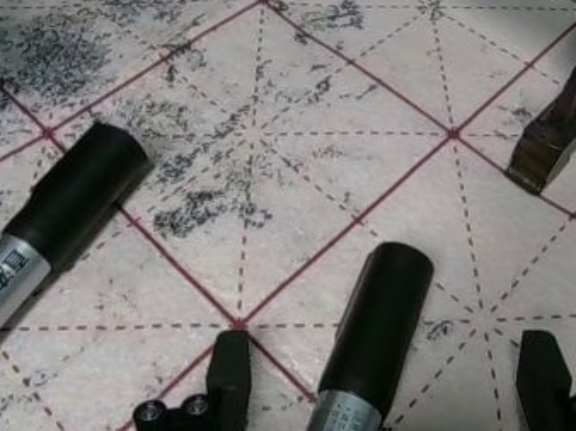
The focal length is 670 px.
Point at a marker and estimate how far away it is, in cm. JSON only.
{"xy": [355, 394], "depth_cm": 16.5}
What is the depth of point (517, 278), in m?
0.205
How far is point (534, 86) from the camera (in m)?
0.260
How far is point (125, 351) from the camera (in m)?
0.186
